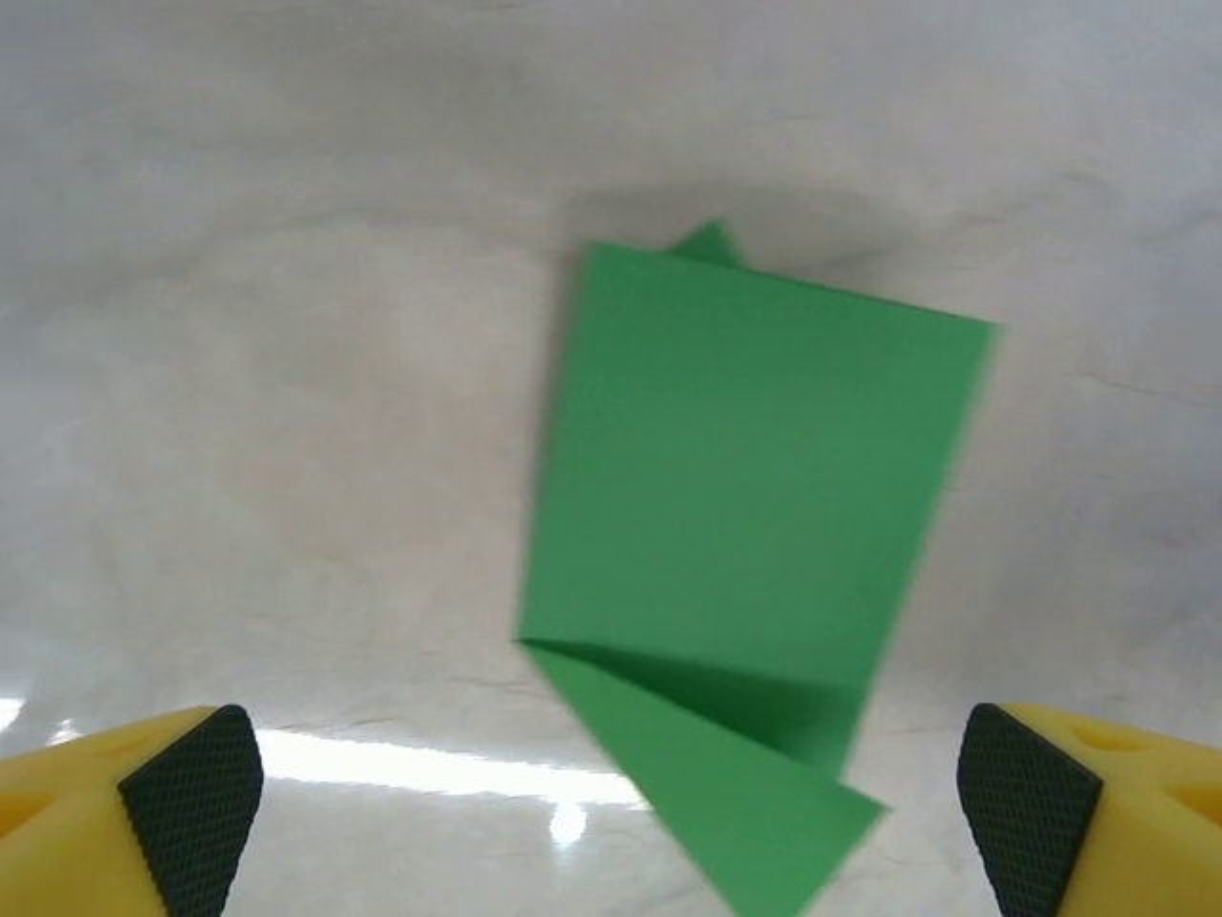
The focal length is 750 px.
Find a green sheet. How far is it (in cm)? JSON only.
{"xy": [757, 425], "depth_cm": 17.5}
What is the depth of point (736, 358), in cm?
17.4
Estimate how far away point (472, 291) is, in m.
0.17
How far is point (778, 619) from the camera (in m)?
0.19
